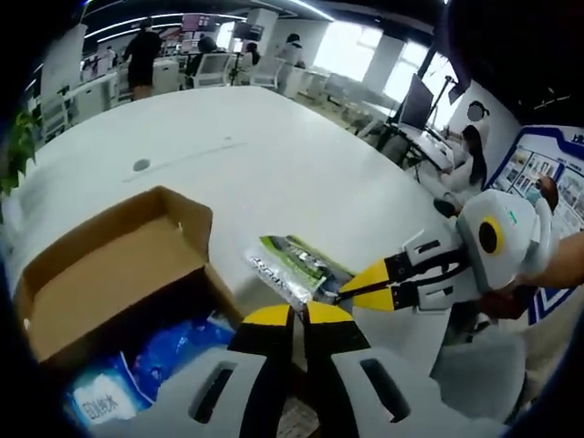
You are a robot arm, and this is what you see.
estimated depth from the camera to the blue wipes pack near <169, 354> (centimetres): 9
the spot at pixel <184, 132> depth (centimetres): 38
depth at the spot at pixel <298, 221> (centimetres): 30
